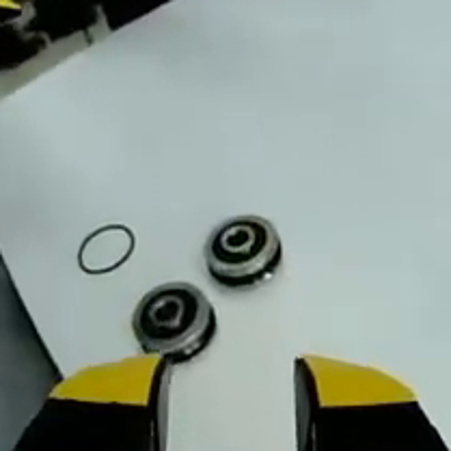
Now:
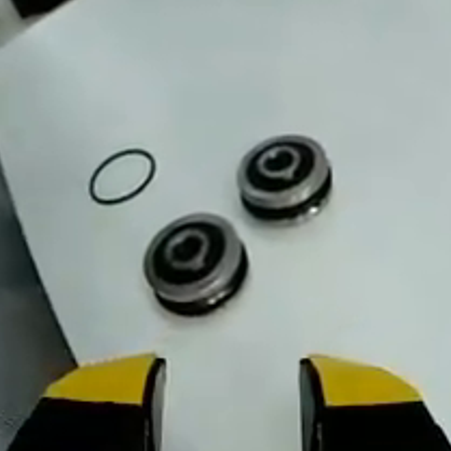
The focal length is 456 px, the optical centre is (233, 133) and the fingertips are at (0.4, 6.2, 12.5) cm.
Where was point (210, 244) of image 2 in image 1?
[185, 308]
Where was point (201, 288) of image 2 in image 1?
[179, 342]
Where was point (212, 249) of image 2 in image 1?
[187, 311]
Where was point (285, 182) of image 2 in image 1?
[244, 255]
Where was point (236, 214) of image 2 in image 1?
[205, 282]
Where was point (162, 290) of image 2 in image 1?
[148, 343]
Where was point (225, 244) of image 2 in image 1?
[197, 307]
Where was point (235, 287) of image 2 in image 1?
[207, 340]
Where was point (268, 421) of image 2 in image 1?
[253, 448]
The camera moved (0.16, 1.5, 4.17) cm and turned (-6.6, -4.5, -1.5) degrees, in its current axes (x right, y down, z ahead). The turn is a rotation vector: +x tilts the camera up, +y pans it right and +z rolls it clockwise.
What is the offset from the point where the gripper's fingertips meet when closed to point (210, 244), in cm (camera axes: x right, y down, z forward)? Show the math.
In image 1: (185, 308)
Lens distortion: too large to triangulate
Depth ≈ 17.8 cm
Right of the camera ≈ -0.9 cm
Down from the camera ≈ 4.5 cm
Offset = (right, down, depth) − fingertips = (-0.9, 4.5, 17.8) − (0.4, 6.2, 12.5) = (-1.3, -1.7, 5.3) cm
Between the fingers? no
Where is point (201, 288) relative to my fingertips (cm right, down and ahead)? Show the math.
In image 1: (179, 342)
Lens distortion: too large to triangulate
Depth ≈ 16.6 cm
Right of the camera ≈ -1.2 cm
Down from the camera ≈ 5.9 cm
Offset = (right, down, depth) − fingertips = (-1.2, 5.9, 16.6) − (0.4, 6.2, 12.5) = (-1.6, -0.3, 4.1) cm
Between the fingers? no
